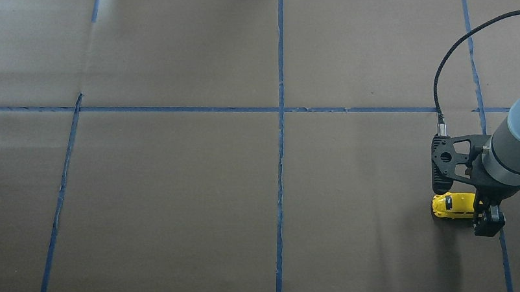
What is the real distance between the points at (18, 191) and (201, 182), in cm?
33.4
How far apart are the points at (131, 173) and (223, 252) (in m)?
0.235
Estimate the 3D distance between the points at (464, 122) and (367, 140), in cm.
19.6
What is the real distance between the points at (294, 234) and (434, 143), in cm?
30.4
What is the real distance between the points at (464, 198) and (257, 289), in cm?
38.8
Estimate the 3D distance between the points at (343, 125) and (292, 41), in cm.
21.7
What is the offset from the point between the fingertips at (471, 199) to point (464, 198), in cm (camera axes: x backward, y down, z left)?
-1.1, 0.0, 0.8
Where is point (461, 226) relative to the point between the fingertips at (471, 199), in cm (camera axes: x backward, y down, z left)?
-5.1, 5.3, -0.2
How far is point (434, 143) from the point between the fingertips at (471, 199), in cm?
18.5
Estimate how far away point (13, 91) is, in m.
0.902
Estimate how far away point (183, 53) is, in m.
0.941
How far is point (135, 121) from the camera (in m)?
0.889
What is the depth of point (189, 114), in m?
0.893
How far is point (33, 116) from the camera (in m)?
0.890
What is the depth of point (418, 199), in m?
0.834
